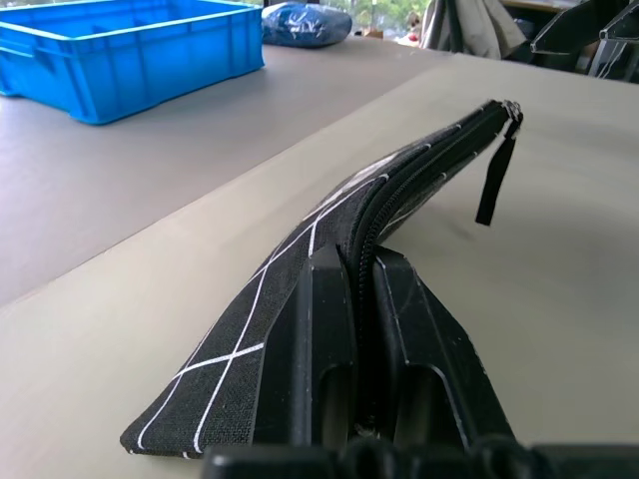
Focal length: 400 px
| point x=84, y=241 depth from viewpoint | 0.23 metres |
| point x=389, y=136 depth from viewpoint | 0.38 metres |
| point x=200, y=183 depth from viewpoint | 0.29 metres |
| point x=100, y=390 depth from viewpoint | 0.16 metres |
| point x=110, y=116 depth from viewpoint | 0.38 metres |
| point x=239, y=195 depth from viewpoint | 0.28 metres |
